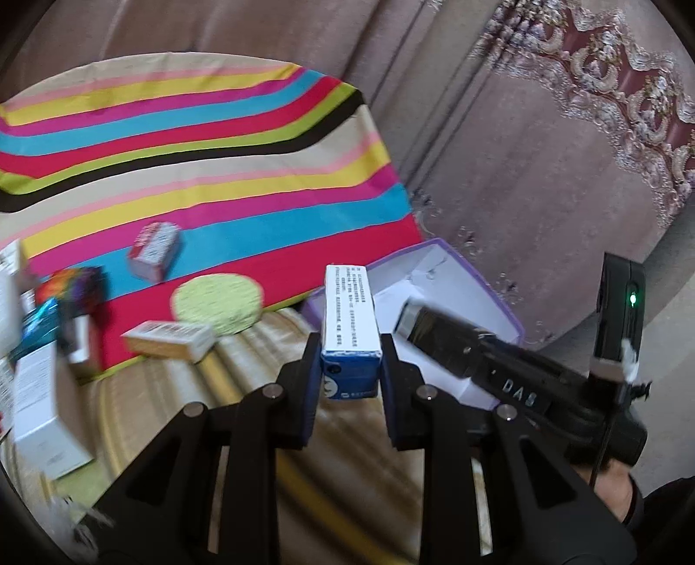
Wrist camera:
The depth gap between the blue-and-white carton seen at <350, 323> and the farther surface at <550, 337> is 73.0 centimetres.
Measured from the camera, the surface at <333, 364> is 10.6 centimetres away.
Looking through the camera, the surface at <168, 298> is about 20.6 centimetres away.
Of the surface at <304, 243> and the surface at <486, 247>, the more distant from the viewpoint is the surface at <486, 247>.
